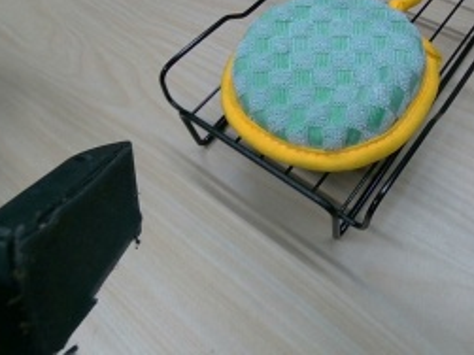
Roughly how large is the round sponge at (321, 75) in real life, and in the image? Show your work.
Real size ≈ 10.5 cm
Opposite edges: (246, 32), (412, 129)
Size in the image = √((412 - 246)² + (129 - 32)²) = 192 px
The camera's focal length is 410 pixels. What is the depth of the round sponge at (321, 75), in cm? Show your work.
Distance from the camera = focal length × real size / size in the image = 410 × 10.5 / 192 = 22.4 cm
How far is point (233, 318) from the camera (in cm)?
21.1
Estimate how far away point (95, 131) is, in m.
0.28
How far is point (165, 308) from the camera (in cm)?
21.7
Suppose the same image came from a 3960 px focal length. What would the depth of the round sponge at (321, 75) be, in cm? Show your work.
Distance from the camera = focal length × real size / size in the image = 3960 × 10.5 / 192 = 216.6 cm
